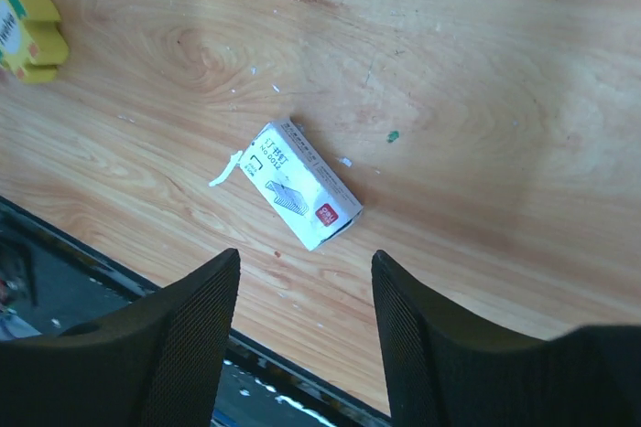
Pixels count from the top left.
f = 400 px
**Question:** The small white box @ column 287, row 171: how far in front of the fingers, along the direction the hand points?
**Answer:** 1.7 inches

**Question:** The yellow toy @ column 15, row 11 is on the left or the right of the end effector?
**Answer:** Left

**Question:** sideways offset the small white box @ column 287, row 171 vs gripper
**Answer:** 0.3 inches to the left

**Question:** How far forward along the gripper's axis does the yellow toy @ column 15, row 11 sit relative to the gripper's fingertips?
**Answer:** 5.7 inches

